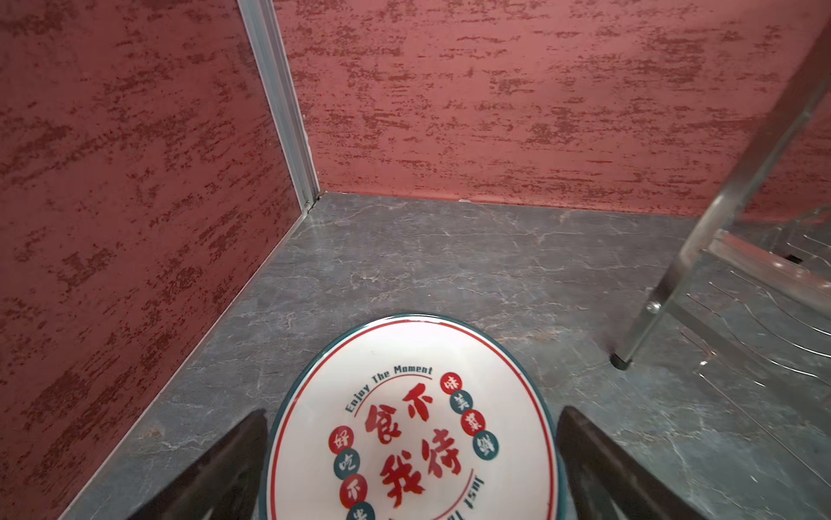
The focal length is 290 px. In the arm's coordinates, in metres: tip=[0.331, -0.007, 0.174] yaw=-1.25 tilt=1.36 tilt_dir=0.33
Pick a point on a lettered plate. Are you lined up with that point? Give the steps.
Lettered plate: pixel (413, 430)
Going straight down, the gripper lands: below the picture
Error right in the picture ≈ -0.004 m
Error up in the picture ≈ 0.053 m
Picture right, in the arm's axes = (cos(yaw), sin(yaw)) = (cos(-1.25), sin(-1.25)) = (0.315, -0.949)
Picture up, in the arm's axes = (-sin(yaw), cos(yaw)) = (0.949, 0.315)
Move = error right * picture right + error up * picture up = -0.004 * (0.315, -0.949) + 0.053 * (0.949, 0.315) = (0.049, 0.020) m
Goal = tip + move = (0.331, -0.007) + (0.049, 0.020) = (0.380, 0.013) m
Distance to move = sqrt(0.049^2 + 0.020^2) = 0.053 m
Lined up (within 0.02 m)? 0.053 >= 0.02, so no
